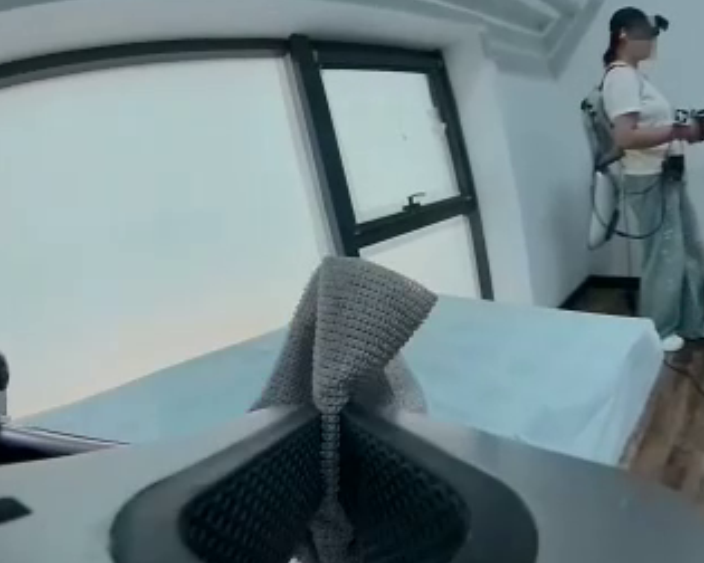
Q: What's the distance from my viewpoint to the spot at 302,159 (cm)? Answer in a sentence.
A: Relative to the camera, the spot at 302,159 sits at a depth of 133.9 centimetres.
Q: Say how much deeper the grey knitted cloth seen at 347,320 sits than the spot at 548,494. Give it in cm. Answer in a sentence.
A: Relative to the camera, the grey knitted cloth seen at 347,320 is deeper than the spot at 548,494 by 5.3 centimetres.
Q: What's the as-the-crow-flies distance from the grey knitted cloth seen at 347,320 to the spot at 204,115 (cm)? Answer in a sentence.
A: The spot at 204,115 lies at a distance from the grey knitted cloth seen at 347,320 of about 131.2 centimetres.
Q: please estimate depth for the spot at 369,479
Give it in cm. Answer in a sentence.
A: The image puts the spot at 369,479 at a depth of 8.7 centimetres.
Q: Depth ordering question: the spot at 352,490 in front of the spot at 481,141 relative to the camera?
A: Yes.
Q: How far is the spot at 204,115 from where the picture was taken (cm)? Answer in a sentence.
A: The depth of the spot at 204,115 is 110.9 centimetres.
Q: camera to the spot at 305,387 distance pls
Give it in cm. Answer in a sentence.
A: The spot at 305,387 has a depth from the camera of 10.8 centimetres.
